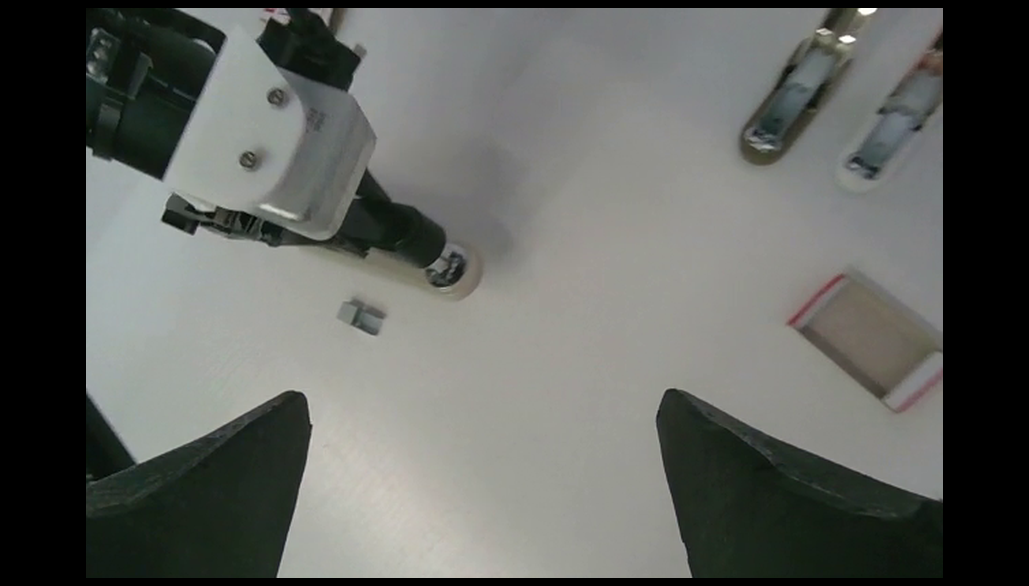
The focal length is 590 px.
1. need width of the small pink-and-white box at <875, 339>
Somewhere near 4.5 cm.
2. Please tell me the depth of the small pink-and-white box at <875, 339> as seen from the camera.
30.0 cm or so.
